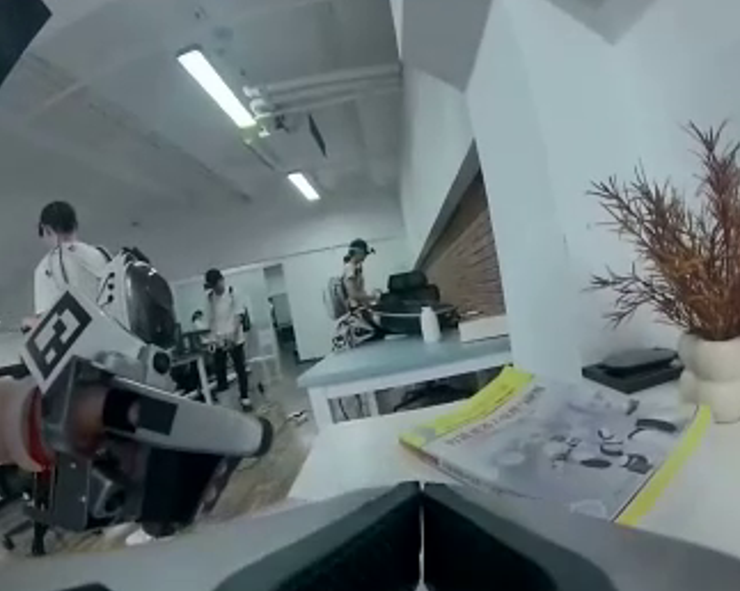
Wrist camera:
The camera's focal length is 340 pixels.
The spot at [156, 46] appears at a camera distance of 2.245 metres.
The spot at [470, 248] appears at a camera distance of 1.982 metres.
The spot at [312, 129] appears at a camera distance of 3.561 metres.
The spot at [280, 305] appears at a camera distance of 4.642 metres.
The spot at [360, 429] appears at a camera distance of 0.441 metres.
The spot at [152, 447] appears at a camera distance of 0.196 metres.
